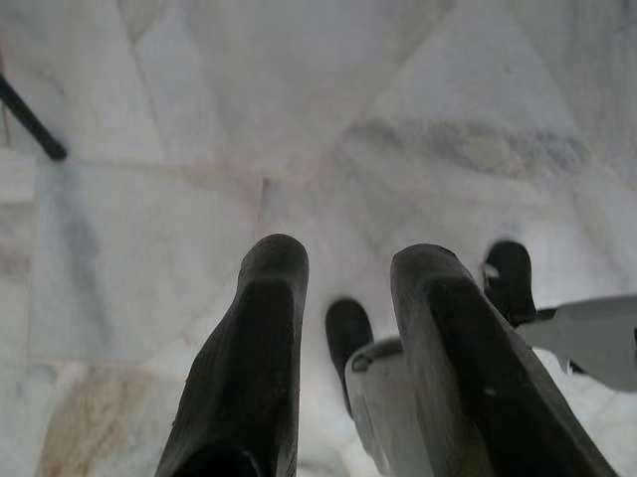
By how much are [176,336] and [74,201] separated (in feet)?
0.850

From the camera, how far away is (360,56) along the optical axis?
24.12 inches

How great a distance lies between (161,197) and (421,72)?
0.445 meters

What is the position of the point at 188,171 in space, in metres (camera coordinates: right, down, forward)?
(-0.204, -0.100, 0.609)

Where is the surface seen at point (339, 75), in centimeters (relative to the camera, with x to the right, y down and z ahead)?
(2.7, -25.0, 61.2)

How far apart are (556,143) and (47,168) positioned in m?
0.793

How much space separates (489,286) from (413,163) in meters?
0.222

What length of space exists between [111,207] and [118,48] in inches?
9.53

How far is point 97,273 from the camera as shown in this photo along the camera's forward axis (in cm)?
60.8

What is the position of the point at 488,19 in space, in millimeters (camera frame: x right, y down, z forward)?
(261, -342, 621)

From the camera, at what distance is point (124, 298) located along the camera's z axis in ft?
2.004

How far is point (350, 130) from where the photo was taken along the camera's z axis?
0.616 m

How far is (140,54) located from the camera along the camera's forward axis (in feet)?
1.973

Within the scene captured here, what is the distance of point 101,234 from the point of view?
0.606 meters

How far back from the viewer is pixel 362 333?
0.610 m

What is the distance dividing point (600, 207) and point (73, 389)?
2.895 ft

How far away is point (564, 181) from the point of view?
0.632m

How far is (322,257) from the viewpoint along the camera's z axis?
62.1cm
